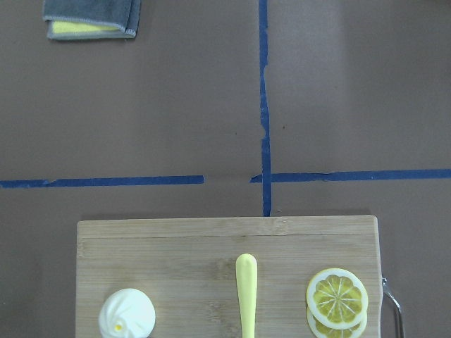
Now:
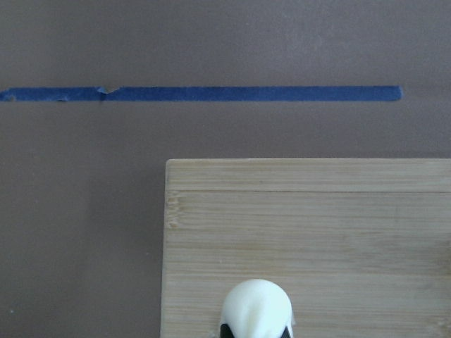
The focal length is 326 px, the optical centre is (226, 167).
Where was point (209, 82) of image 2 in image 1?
[103, 175]
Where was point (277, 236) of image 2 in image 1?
[132, 261]
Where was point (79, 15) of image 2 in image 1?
[34, 138]
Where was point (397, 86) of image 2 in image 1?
[202, 176]
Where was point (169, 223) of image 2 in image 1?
[78, 256]
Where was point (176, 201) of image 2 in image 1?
[81, 244]
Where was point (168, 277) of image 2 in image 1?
[78, 284]
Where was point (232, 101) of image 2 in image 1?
[115, 186]
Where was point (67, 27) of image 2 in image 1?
[27, 145]
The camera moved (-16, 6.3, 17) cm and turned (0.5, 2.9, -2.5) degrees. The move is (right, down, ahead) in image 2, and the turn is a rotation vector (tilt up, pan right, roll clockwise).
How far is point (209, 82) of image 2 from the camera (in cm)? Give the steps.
Same point in image 1: (103, 175)
Lens distortion: small
Without the rotation = (103, 175) rotated by (-0.5, -2.9, 2.5) degrees = (83, 172)
Parallax in x = 83 − 209 = -126 px
Pixels from centre = 83 − 226 = -143 px
Depth = (focal length × move right − pixels from centre × move ahead) ÷ parallax = (326 × (-16) − (-143) × 17) ÷ (-126) = (-5216 − (-2431)) ÷ (-126) = -2785 ÷ (-126) = 22.1 cm
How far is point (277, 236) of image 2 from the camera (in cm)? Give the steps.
Same point in image 1: (132, 261)
Lens distortion: small
Without the rotation = (132, 261) rotated by (-0.5, -2.9, 2.5) degrees = (109, 261)
Parallax in x = 109 − 277 = -168 px
Pixels from centre = 109 − 226 = -117 px
Depth = (focal length × move right − pixels from centre × move ahead) ÷ parallax = (326 × (-16) − (-117) × 17) ÷ (-168) = (-5216 − (-1989)) ÷ (-168) = -3227 ÷ (-168) = 19.2 cm
